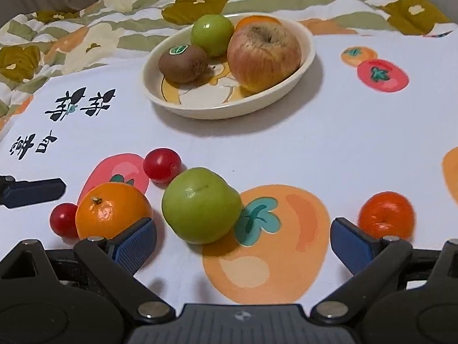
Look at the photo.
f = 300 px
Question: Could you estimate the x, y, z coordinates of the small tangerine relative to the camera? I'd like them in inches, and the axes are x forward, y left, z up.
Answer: (6.8, -3.6, -1.6)

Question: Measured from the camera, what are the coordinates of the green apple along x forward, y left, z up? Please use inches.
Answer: (7.4, 1.0, -1.4)

